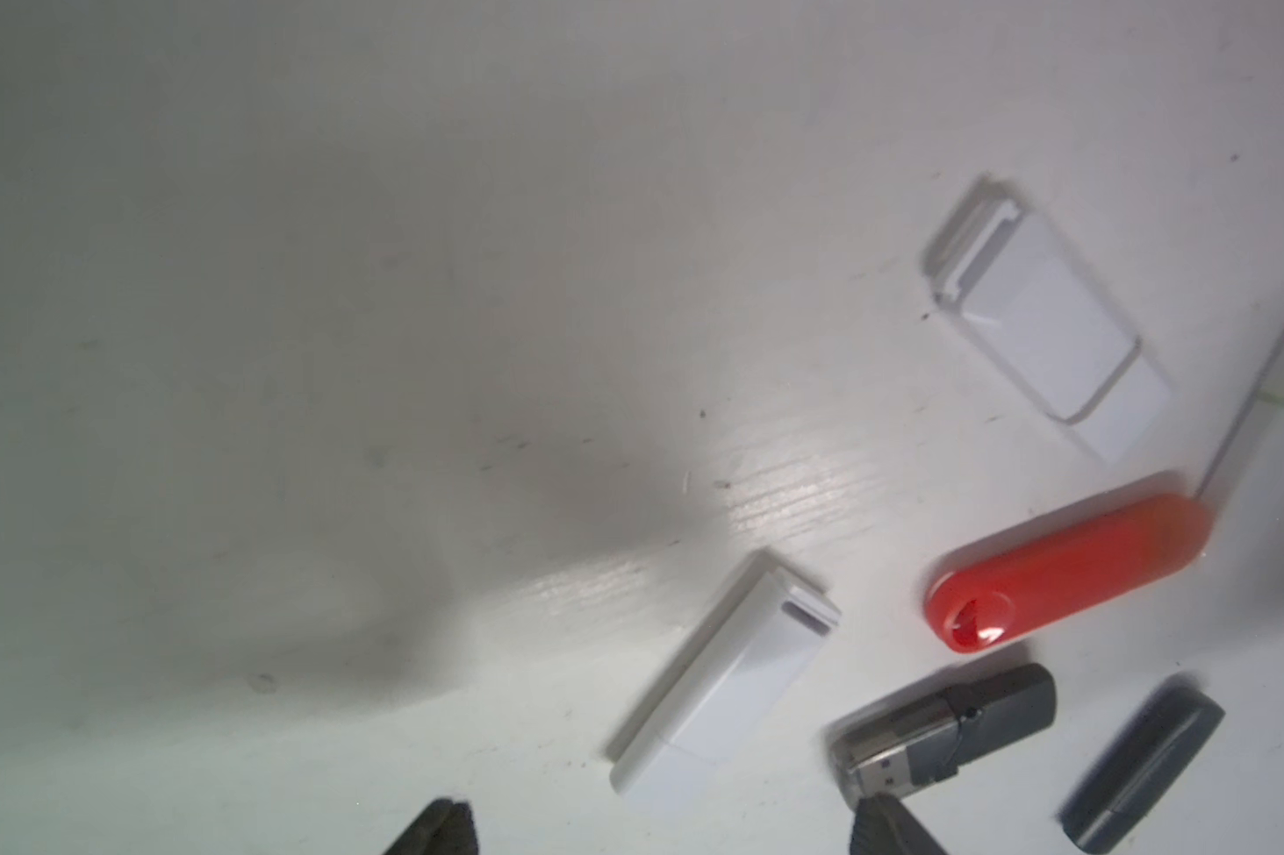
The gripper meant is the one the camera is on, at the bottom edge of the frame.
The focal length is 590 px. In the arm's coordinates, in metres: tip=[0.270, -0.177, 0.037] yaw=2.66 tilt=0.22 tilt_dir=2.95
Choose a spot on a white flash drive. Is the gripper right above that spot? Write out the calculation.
White flash drive: at (751, 659)
Spot straight below the gripper: (642, 690)
Error right in the picture ≈ 0.020 m
Error up in the picture ≈ 0.011 m
Picture right, in the arm's axes = (cos(yaw), sin(yaw)) = (cos(2.66), sin(2.66)) = (-0.886, 0.463)
Picture up, in the arm's axes = (-sin(yaw), cos(yaw)) = (-0.463, -0.886)
Move = error right × picture right + error up × picture up = 0.020 × (-0.886, 0.463) + 0.011 × (-0.463, -0.886) = (-0.023, 0.000) m
Goal = tip + move = (0.270, -0.177) + (-0.023, 0.000) = (0.247, -0.177) m
Length of the move = √((-0.023)² + 0.000²) = 0.023 m
Lined up (within 0.02 m)? 0.023 ≥ 0.02, so no
